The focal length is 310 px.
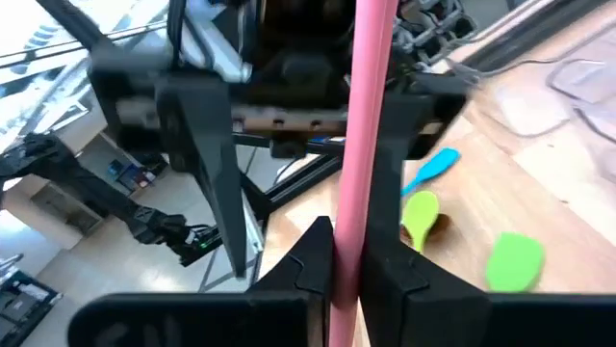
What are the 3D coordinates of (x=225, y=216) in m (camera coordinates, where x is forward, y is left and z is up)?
(0.115, 0.031, -0.015)

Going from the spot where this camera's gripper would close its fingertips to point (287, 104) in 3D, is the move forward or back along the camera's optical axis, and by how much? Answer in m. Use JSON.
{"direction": "forward", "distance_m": 0.048}

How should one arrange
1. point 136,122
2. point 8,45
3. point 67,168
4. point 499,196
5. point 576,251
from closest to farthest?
1. point 136,122
2. point 576,251
3. point 499,196
4. point 67,168
5. point 8,45

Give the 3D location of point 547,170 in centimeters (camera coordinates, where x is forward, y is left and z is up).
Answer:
(32.8, -25.3, 0.5)

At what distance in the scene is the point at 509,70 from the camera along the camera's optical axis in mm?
496

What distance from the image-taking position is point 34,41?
3521 millimetres

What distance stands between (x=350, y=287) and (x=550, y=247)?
278 mm

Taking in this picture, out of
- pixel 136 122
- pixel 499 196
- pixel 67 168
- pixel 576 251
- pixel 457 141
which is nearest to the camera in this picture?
pixel 136 122

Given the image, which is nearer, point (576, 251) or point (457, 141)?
point (576, 251)

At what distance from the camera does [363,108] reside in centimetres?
7.2

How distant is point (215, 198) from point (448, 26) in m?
2.239

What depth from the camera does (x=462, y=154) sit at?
430 millimetres

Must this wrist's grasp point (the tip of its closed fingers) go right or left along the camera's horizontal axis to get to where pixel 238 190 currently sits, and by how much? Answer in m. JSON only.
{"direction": "left", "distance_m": 0.038}

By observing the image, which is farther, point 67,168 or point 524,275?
point 67,168

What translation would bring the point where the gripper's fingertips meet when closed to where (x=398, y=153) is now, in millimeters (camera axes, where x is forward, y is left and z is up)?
(34, -31, 28)

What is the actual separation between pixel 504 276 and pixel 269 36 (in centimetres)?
27.7

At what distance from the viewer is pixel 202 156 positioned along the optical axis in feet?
0.406

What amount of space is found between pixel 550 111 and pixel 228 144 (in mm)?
425

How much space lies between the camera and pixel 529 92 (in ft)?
1.413

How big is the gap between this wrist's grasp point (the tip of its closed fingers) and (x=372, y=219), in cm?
2.5

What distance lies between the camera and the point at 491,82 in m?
0.507

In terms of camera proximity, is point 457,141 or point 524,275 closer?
point 524,275

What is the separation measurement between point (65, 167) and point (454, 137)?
716mm

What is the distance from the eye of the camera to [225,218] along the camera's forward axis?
115 millimetres

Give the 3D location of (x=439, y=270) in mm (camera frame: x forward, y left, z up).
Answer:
(66, -28, -20)

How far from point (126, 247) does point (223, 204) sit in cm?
556.7

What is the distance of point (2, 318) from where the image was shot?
4313mm
